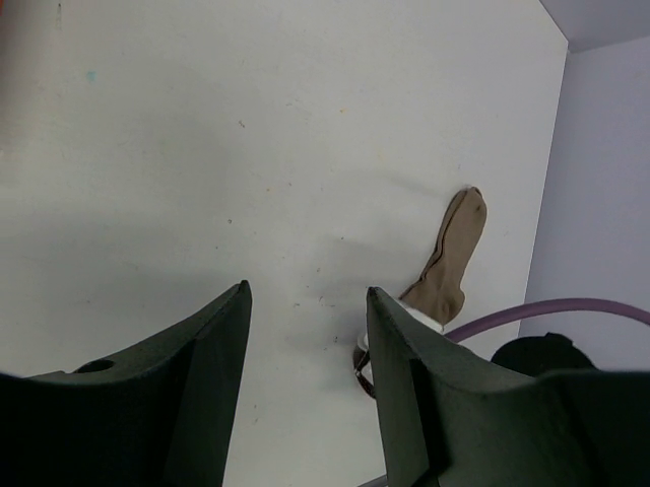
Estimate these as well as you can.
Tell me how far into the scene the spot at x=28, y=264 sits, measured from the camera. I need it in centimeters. 22.9 cm
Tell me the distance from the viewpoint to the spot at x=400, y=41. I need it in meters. 0.409 m
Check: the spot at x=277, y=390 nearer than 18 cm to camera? no
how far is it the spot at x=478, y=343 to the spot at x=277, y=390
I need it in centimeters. 37.9 cm
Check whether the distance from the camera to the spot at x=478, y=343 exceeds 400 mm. yes
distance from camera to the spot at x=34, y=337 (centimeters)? 23.5 cm
